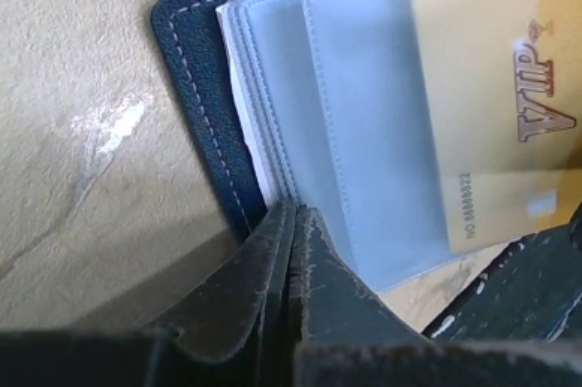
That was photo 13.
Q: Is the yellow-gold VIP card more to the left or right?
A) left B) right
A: B) right
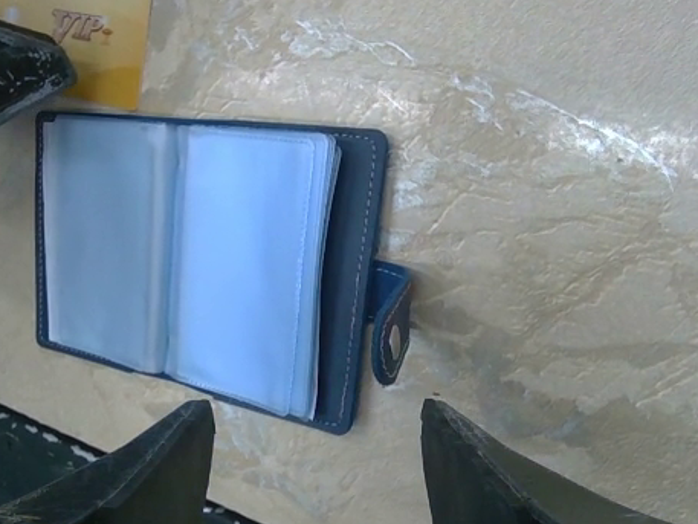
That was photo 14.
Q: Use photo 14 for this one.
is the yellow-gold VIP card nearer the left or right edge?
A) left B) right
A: A) left
